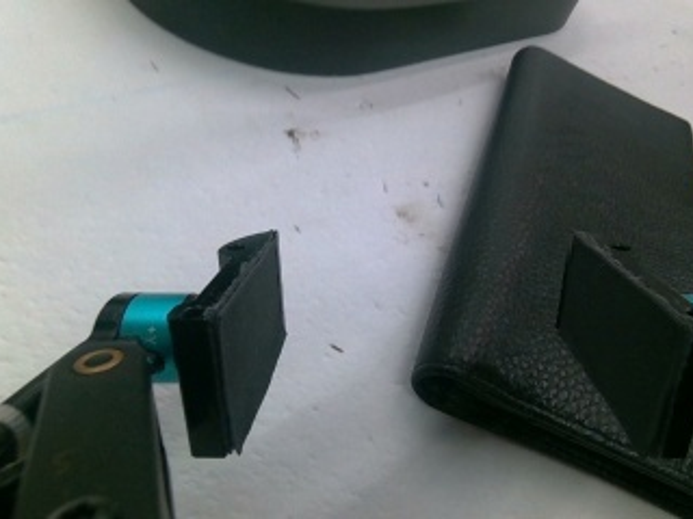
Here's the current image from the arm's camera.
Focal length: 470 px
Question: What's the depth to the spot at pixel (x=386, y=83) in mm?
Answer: 205

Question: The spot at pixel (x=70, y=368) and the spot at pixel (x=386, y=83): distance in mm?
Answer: 177

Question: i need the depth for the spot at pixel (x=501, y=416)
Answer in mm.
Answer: 117

